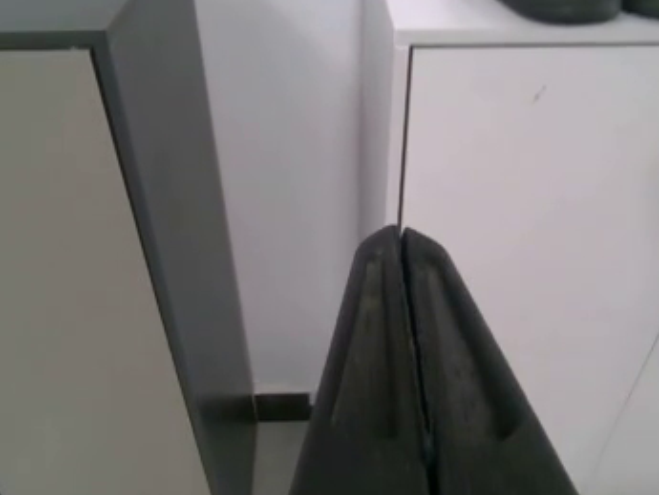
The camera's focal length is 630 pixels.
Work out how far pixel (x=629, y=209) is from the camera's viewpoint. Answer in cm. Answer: 49.0 cm.
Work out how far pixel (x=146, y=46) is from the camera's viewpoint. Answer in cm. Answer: 49.9 cm.
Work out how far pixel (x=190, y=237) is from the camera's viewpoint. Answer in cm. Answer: 63.4 cm.
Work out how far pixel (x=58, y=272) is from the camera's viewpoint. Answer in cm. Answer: 51.4 cm.
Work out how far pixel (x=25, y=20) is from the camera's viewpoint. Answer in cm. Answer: 42.8 cm.
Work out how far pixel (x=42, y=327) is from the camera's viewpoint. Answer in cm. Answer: 55.1 cm.
